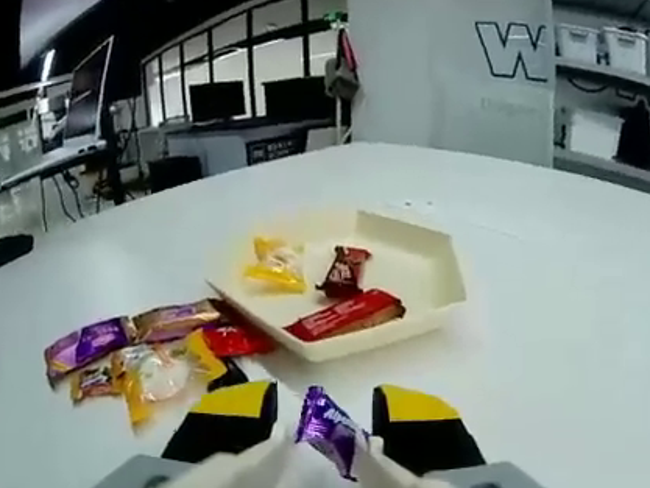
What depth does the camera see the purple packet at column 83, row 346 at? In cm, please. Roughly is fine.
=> I'd estimate 19 centimetres.
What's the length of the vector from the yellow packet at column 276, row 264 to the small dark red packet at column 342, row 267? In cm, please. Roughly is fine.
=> Looks like 6 centimetres.
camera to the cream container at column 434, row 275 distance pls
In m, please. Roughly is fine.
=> The camera is 0.29 metres from the cream container at column 434, row 275.
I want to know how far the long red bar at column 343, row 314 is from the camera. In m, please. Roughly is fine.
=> It's 0.22 metres away.
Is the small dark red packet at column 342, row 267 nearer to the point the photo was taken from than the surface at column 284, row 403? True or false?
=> false
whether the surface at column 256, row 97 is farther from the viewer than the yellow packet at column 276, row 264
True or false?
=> true
